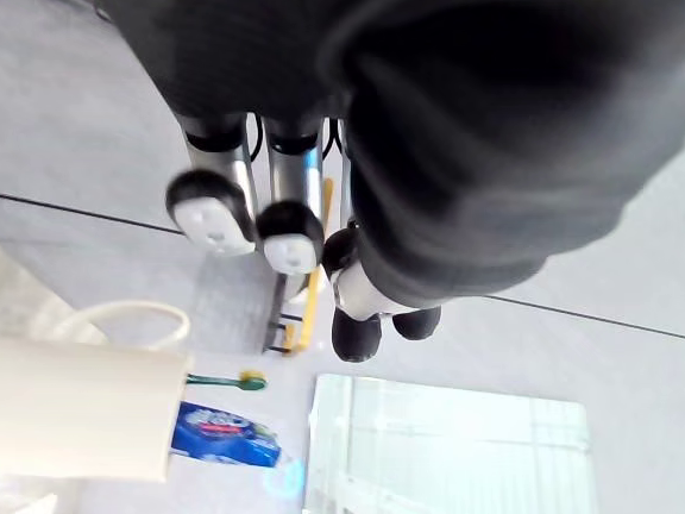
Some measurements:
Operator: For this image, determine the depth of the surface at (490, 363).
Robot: 60.9cm.
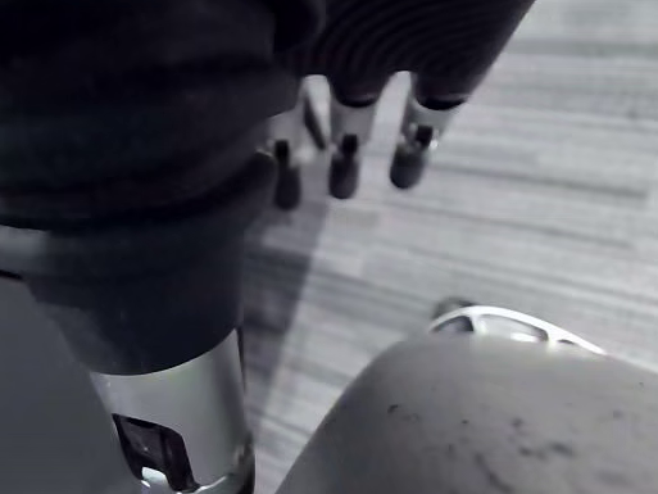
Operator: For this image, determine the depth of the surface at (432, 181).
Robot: 57.8cm.
